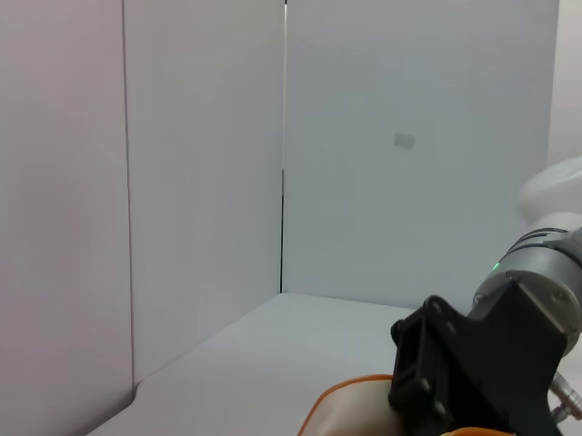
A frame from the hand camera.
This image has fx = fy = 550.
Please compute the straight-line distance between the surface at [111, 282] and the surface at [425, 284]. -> 520 millimetres
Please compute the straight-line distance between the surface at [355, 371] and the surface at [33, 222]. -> 393 millimetres
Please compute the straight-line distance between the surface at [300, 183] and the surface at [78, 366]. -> 521 millimetres
